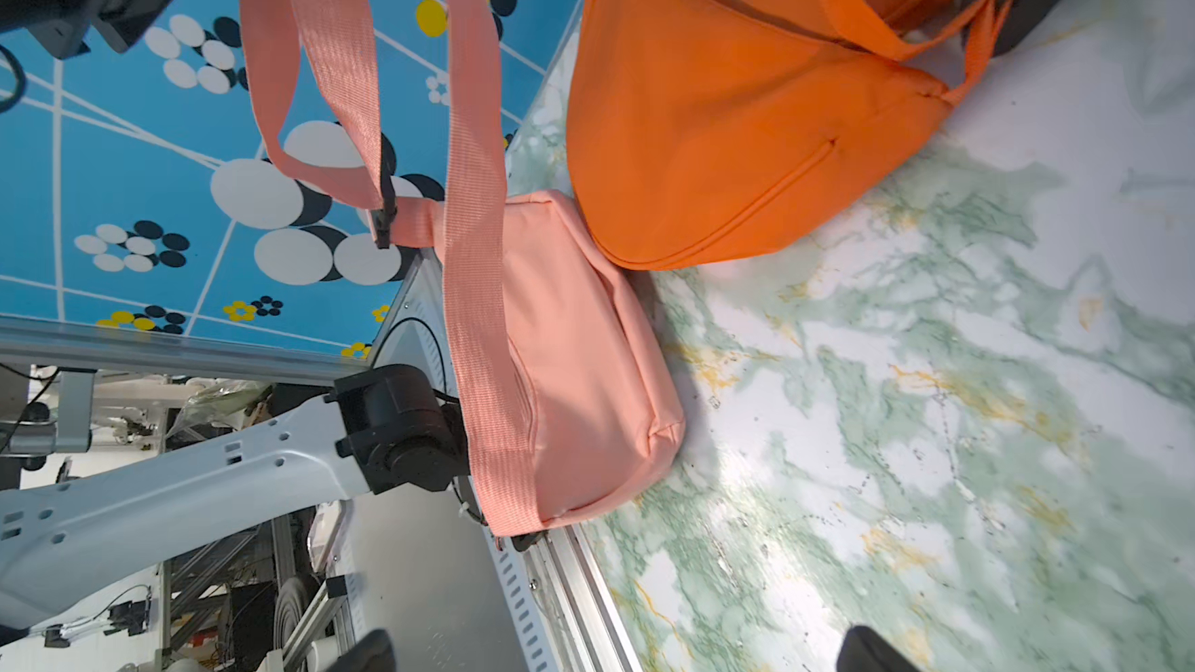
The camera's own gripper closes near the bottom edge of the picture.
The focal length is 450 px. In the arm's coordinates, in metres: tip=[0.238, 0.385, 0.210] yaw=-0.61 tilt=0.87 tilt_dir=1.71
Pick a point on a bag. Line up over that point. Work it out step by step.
Bag: at (735, 122)
Where the gripper would land: (839, 535)
Offset right in the image: about -0.040 m
Offset up in the image: about 0.234 m
Image right, in the arm's axes = (cos(yaw), sin(yaw)) = (cos(-0.61), sin(-0.61)) = (0.820, -0.573)
Image up, in the arm's axes = (-sin(yaw), cos(yaw)) = (0.573, 0.820)
Move = offset right * image right + offset up * image up = -0.040 * (0.820, -0.573) + 0.234 * (0.573, 0.820) = (0.101, 0.215) m
Goal = tip + move = (0.238, 0.385) + (0.101, 0.215) = (0.339, 0.600) m
Length of the move = sqrt(0.101^2 + 0.215^2) = 0.238 m
Lined up before the move (within 0.02 m)? 0.238 >= 0.02, so no
